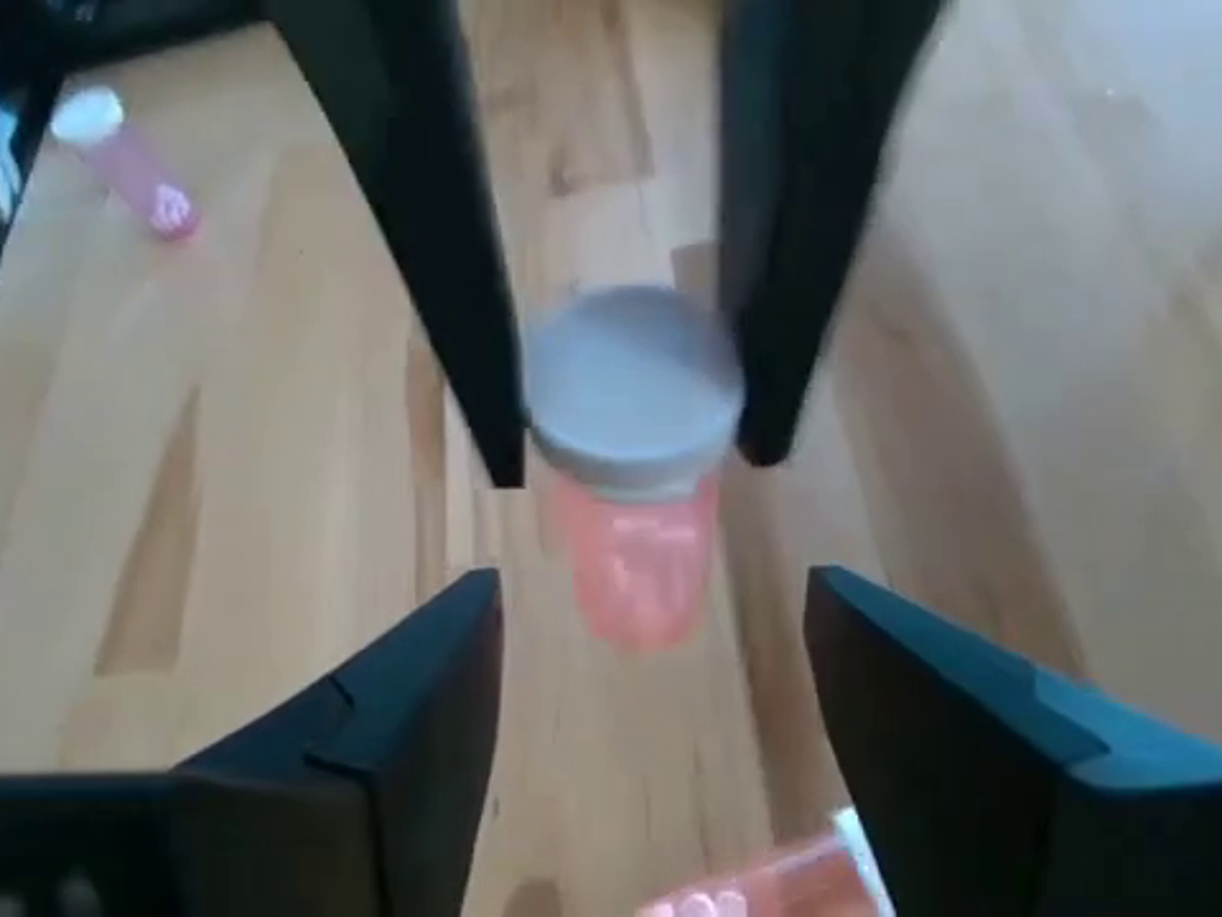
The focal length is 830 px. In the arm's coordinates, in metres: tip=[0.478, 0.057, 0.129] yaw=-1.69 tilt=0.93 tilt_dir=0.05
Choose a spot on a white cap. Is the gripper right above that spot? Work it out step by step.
White cap: pixel (632, 373)
Going straight down, the gripper lands at: (669, 600)
Error right in the picture ≈ 0.002 m
Error up in the picture ≈ 0.009 m
Picture right, in the arm's axes = (cos(yaw), sin(yaw)) = (cos(-1.69), sin(-1.69)) = (-0.119, -0.993)
Picture up, in the arm's axes = (-sin(yaw), cos(yaw)) = (0.993, -0.119)
Move = error right · picture right + error up · picture up = 0.002 · (-0.119, -0.993) + 0.009 · (0.993, -0.119) = (0.009, -0.003) m
New position = tip + move = (0.478, 0.057) + (0.009, -0.003) = (0.487, 0.054) m
Length of the move = √(0.009² + (-0.003)²) = 0.009 m
Lined up (within 0.02 m)? 0.009 < 0.02, so yes
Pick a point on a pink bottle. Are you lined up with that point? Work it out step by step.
Pink bottle: pixel (95, 131)
Going straight down, the gripper lands at: (669, 600)
Error right in the picture ≈ -0.221 m
Error up in the picture ≈ 0.235 m
Picture right, in the arm's axes = (cos(yaw), sin(yaw)) = (cos(-1.69), sin(-1.69)) = (-0.119, -0.993)
Picture up, in the arm's axes = (-sin(yaw), cos(yaw)) = (0.993, -0.119)
Move = error right · picture right + error up · picture up = -0.221 · (-0.119, -0.993) + 0.235 · (0.993, -0.119) = (0.260, 0.191) m
New position = tip + move = (0.478, 0.057) + (0.260, 0.191) = (0.738, 0.248) m
Length of the move = √(0.260² + 0.191²) = 0.323 m
Lined up (within 0.02 m)? 0.323 ≥ 0.02, so no
